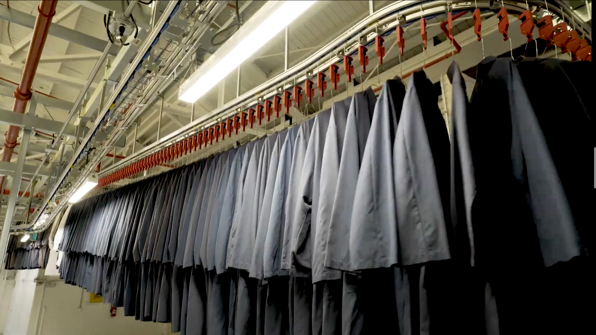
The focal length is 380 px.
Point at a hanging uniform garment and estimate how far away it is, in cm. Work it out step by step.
Location: (374, 222)
Opposite edges: (365, 333), (387, 81)
Span in pixels = √((387 - 365)² + (333 - 81)²) = 253 px
Real span ≈ 83.0 cm
Distance from the camera = focal length · real span / span in pixels = 380 · 83.0 / 253 = 124.7 cm
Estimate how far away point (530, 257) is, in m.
1.032
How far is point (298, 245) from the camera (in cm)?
141.9
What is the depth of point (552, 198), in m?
1.002
